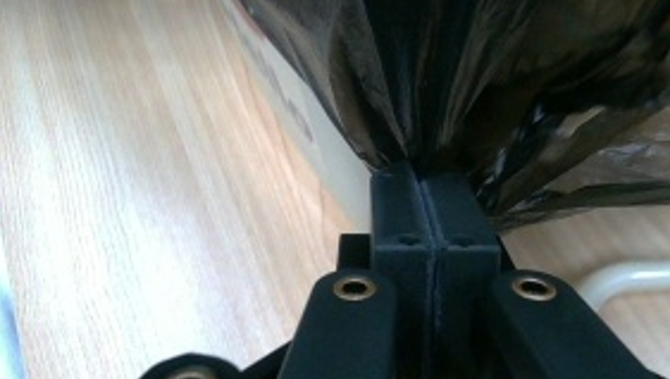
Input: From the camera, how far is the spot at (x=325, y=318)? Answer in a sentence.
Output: The camera is 67mm from the spot at (x=325, y=318).
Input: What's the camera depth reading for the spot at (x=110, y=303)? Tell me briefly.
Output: Looks like 196mm.
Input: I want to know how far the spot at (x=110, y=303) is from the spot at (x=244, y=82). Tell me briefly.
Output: 108mm or so.
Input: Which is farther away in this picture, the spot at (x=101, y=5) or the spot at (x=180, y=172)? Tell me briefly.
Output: The spot at (x=101, y=5), I'd say.
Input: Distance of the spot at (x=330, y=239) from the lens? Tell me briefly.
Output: Around 198mm.
